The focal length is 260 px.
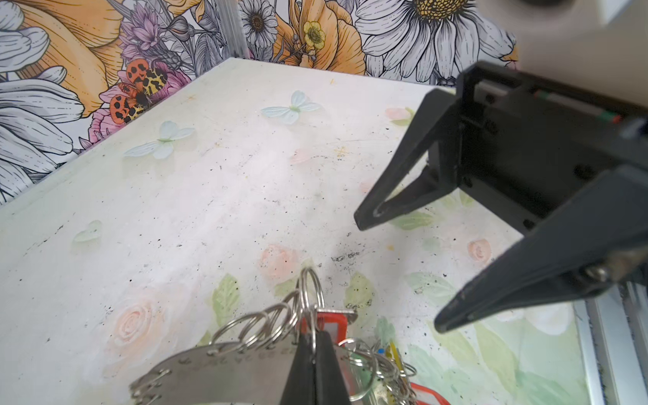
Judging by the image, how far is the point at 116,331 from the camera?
0.248 metres

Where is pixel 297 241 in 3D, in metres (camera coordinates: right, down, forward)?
(-0.032, 0.043, 0.307)

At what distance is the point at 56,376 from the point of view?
225mm

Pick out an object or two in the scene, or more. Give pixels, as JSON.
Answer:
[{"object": "keyring", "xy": [227, 375]}]

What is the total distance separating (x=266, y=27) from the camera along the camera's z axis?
683mm

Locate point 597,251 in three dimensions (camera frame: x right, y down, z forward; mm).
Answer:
(86, 14, 84)

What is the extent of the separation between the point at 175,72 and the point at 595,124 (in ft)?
2.398

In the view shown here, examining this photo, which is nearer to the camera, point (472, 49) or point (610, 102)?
point (610, 102)

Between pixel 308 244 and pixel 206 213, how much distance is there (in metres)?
0.146

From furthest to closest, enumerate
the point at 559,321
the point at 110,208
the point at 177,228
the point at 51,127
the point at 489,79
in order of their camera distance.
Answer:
the point at 51,127 > the point at 110,208 > the point at 177,228 > the point at 559,321 > the point at 489,79

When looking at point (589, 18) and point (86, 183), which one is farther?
point (86, 183)

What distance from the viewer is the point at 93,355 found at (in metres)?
0.235

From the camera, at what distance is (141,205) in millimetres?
355

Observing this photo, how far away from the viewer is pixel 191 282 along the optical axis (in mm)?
279

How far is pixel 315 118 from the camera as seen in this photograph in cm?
47.6

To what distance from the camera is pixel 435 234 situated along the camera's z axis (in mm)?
306

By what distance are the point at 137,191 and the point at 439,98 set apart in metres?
0.413
